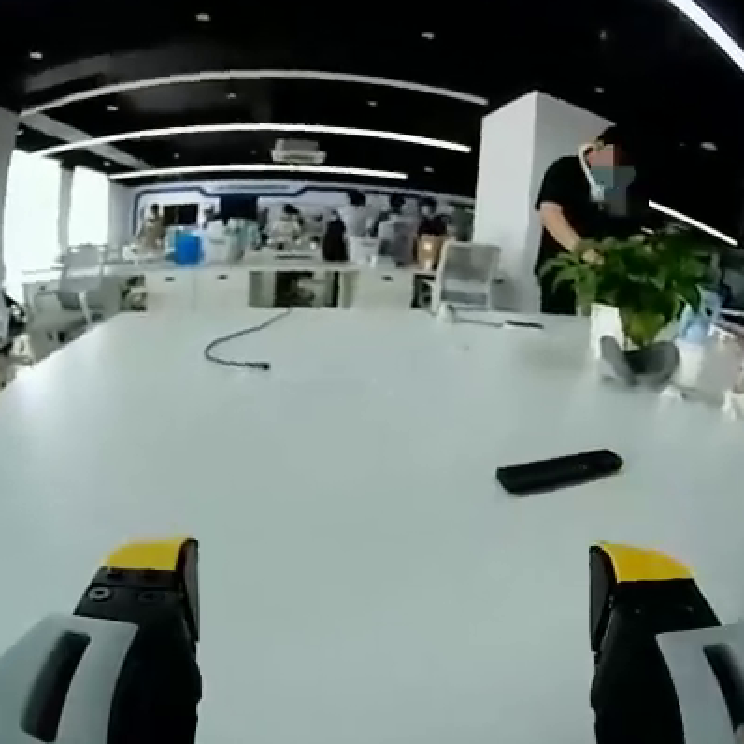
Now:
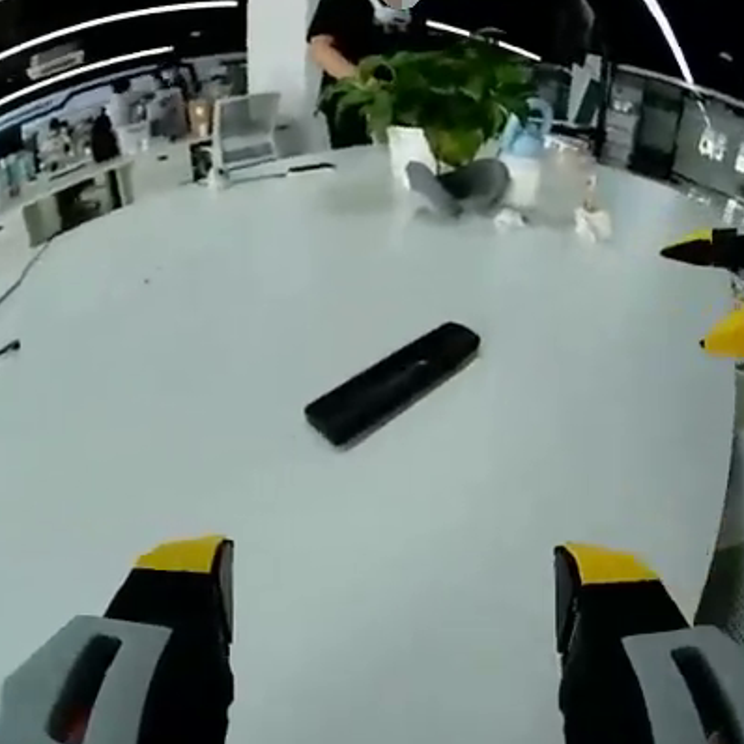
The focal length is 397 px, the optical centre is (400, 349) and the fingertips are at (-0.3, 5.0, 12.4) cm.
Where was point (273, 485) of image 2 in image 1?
[462, 504]
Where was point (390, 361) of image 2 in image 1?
[560, 460]
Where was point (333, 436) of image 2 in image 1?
[511, 489]
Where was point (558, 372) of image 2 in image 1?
[674, 495]
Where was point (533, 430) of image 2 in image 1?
[645, 521]
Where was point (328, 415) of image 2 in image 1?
[511, 476]
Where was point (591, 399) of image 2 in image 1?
[693, 514]
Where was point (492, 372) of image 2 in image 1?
[628, 484]
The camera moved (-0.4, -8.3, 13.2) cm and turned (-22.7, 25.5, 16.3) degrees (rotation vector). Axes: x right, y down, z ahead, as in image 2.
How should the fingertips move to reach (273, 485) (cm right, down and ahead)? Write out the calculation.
Match in image 1: (462, 504)
Lens distortion: large, but it mostly cancels out here
With the camera's turn undone = (462, 504) rotated by (22.7, -25.5, -16.3) degrees = (301, 343)
Disparity in y = 343 - 485 = -142 px
Pixels from centre = 343 - 349 = -6 px
Depth = (focal length * move down - pixels from centre * move ahead) / disparity = (397 * (-8.3) - (-6) * 13.2) / (-142) = (-3295.1 - (-79.2)) / (-142) = -3215.9 / (-142) = 22.6 cm
Right of the camera ~ -7.9 cm
Down from the camera ~ 8.4 cm
Offset = (right, down, depth) - fingertips = (-7.9, 8.4, 22.6) - (-0.3, 5.0, 12.4) = (-7.6, 3.4, 10.2) cm
Between the fingers? no
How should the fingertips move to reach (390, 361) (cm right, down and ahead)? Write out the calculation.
Match in image 1: (560, 460)
Lens distortion: too large to triangulate
Depth by eye ~ 30.0 cm
Right of the camera = (x - centre x) * depth / focal length = (390 - 400) * 30.0 / 397 = -0.8 cm
Down from the camera = (y - centre y) * depth / focal length = (361 - 349) * 30.0 / 397 = 0.9 cm
Offset = (right, down, depth) - fingertips = (-0.8, 0.9, 30.0) - (-0.3, 5.0, 12.4) = (-0.5, -4.1, 17.6) cm
Between the fingers? no
